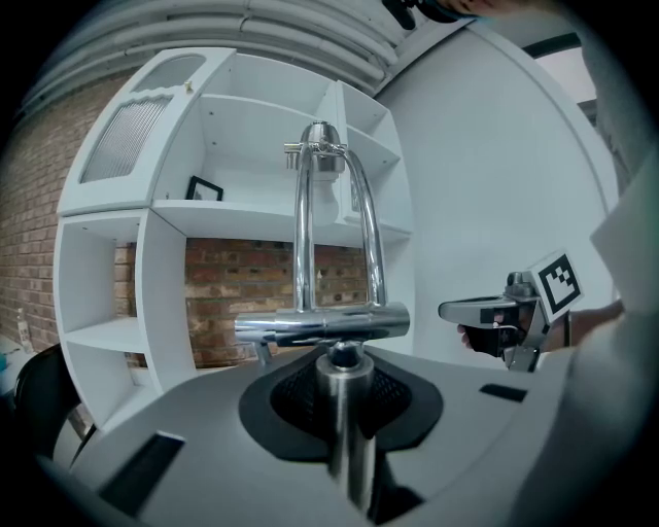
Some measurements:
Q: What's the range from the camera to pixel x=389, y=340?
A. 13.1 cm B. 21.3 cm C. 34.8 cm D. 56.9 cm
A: D
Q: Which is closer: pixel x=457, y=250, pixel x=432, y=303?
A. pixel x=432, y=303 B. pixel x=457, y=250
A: B
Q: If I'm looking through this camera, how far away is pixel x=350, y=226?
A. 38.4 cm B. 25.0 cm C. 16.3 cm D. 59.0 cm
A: A
